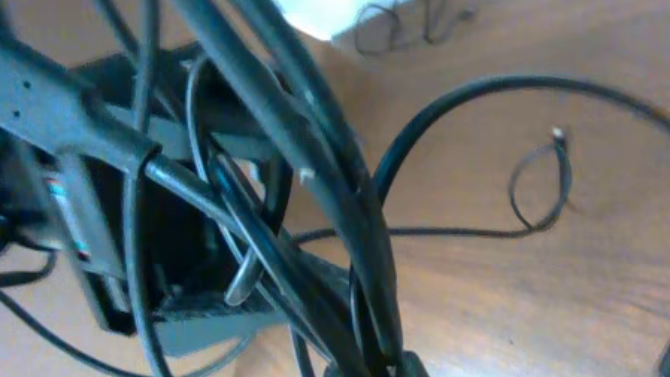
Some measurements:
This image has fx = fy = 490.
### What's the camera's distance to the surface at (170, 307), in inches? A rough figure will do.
7 in.

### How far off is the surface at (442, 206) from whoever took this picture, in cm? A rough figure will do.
59 cm.

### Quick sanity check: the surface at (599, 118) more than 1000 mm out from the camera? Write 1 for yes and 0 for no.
0

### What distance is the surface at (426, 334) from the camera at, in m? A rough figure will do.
0.55 m.

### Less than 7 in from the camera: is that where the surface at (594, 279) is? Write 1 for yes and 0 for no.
0

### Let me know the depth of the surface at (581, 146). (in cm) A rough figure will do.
44 cm.

